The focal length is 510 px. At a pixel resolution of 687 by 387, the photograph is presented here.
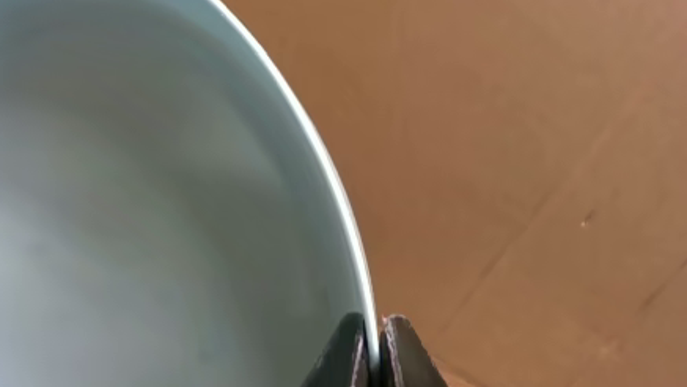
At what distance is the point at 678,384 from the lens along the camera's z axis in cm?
51.6

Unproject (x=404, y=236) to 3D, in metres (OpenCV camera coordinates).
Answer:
(0.066, 0.045, 0.546)

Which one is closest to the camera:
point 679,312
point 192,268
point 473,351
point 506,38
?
point 192,268

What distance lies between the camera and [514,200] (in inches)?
19.31

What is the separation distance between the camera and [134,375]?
5.74 inches

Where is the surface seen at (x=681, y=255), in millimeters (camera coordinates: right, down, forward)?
(316, 58, 461)

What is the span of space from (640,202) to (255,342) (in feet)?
1.437

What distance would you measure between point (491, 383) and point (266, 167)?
21.60 inches

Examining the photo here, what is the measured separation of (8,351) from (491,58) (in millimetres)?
405

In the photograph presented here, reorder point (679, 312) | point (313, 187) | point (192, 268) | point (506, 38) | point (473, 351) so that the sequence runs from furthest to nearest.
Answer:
point (473, 351) → point (679, 312) → point (506, 38) → point (192, 268) → point (313, 187)

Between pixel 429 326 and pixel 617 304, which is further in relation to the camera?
pixel 429 326

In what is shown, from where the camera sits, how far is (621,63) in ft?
1.348

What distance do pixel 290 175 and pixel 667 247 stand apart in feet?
1.548

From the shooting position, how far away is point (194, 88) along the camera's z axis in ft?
0.403

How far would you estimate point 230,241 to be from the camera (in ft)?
0.424

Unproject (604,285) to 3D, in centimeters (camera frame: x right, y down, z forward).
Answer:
(25.9, 9.1, 49.7)

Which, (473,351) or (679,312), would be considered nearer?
(679,312)

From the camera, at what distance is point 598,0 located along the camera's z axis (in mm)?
398

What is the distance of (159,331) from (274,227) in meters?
0.048

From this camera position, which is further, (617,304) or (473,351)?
(473,351)

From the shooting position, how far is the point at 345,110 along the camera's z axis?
509mm

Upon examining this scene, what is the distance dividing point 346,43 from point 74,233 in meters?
0.377

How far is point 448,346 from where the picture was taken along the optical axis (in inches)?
23.07
